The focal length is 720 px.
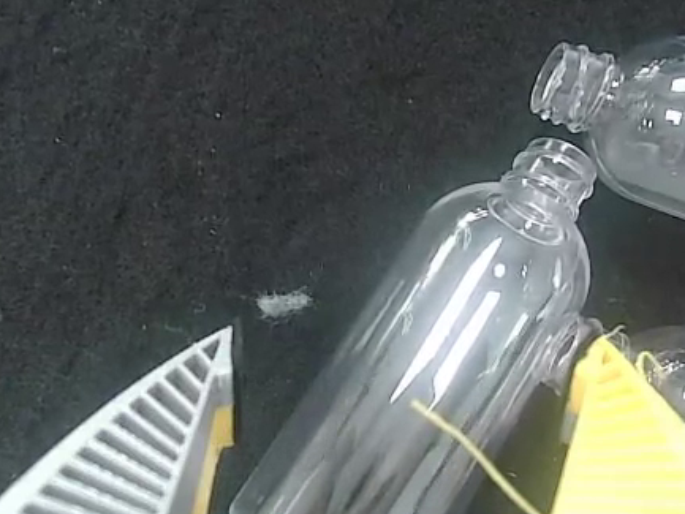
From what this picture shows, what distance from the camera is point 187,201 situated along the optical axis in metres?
0.182

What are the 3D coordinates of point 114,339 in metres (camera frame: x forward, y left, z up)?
(0.173, 0.055, -0.020)

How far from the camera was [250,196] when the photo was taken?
0.605ft

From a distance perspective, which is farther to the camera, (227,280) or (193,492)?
(227,280)

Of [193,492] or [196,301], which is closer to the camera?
[193,492]

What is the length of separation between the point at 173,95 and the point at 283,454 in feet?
0.317

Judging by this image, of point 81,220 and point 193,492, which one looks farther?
point 81,220

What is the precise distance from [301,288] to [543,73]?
0.264 feet

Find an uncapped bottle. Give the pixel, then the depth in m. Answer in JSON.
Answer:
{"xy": [464, 275], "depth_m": 0.149}

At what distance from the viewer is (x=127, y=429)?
10.8cm

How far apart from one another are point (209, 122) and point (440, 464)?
103 mm

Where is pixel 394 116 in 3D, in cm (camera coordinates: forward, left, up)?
(19.5, -1.4, 3.8)

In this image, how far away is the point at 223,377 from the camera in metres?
0.125

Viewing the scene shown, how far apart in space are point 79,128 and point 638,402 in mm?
142

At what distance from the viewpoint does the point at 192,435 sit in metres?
0.109

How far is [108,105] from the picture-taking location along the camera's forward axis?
7.23 inches

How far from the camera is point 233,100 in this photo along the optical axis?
0.189 m

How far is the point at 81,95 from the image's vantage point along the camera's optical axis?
0.183 m
